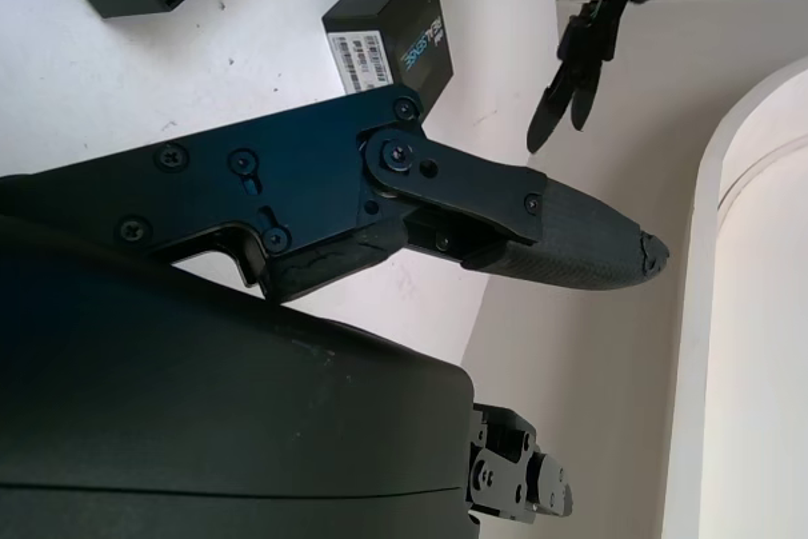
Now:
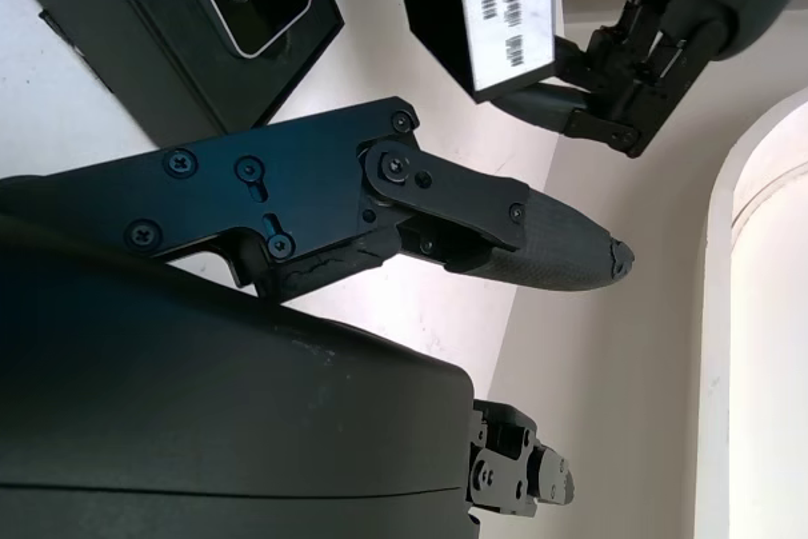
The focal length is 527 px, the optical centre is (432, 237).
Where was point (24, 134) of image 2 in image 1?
out of view
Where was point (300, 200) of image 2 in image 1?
on the gripper
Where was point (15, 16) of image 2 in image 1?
out of view
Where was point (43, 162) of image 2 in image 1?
out of view
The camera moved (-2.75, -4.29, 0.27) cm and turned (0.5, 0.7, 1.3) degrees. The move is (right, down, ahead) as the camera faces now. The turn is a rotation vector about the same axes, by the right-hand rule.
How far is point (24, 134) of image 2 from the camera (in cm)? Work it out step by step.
In image 1: out of view, so can't triangulate
Estimated depth ≈ 16.7 cm
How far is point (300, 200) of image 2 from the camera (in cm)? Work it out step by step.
In image 1: it moves with the camera, so can't triangulate
Estimated depth ≈ 8.1 cm
